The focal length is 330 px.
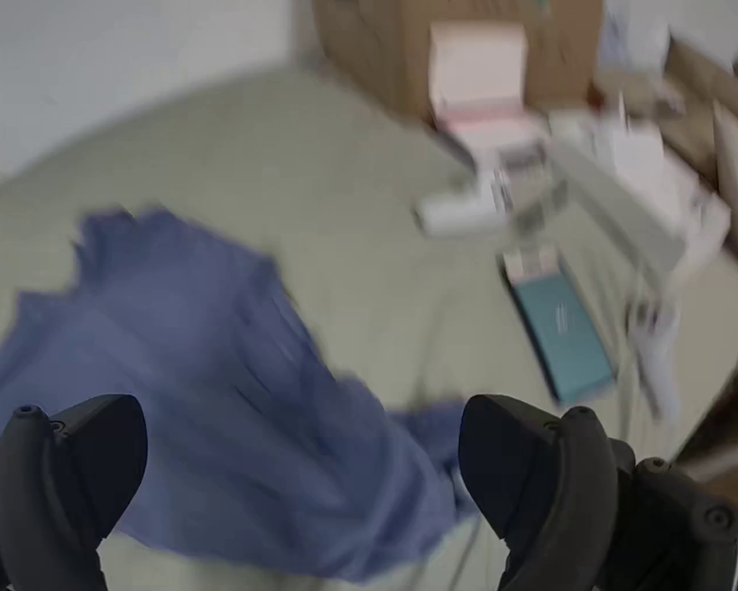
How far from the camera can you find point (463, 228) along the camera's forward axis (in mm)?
384

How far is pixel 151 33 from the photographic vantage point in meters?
0.59

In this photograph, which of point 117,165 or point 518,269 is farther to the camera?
point 117,165

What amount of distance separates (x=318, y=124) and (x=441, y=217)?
1.086 ft

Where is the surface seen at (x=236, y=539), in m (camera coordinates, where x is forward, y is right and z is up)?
(0.177, -0.080, -0.174)

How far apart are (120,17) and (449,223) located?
104.5 cm

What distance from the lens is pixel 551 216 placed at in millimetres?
398

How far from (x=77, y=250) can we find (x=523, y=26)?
86.9 cm

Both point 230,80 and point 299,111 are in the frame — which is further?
point 230,80

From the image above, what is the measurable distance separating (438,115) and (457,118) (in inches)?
1.42

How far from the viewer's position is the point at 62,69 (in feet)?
1.67

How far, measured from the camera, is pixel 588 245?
0.37 metres

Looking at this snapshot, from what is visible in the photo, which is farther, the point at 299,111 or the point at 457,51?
the point at 299,111

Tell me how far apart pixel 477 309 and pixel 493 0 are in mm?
503

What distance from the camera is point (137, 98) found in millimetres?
709

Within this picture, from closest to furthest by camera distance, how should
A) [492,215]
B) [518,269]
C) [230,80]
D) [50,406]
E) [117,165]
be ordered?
1. [50,406]
2. [518,269]
3. [492,215]
4. [117,165]
5. [230,80]

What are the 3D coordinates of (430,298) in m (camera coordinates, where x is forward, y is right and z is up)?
(0.336, 0.063, -0.003)

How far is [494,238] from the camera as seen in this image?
0.38 metres

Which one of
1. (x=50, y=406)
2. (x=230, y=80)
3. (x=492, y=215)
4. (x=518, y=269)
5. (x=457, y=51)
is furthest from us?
(x=230, y=80)

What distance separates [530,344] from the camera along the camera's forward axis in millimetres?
306

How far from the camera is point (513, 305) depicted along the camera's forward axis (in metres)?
0.33

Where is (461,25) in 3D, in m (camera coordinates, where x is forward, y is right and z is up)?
(0.404, 0.178, 0.423)

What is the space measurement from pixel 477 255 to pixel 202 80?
3.150ft
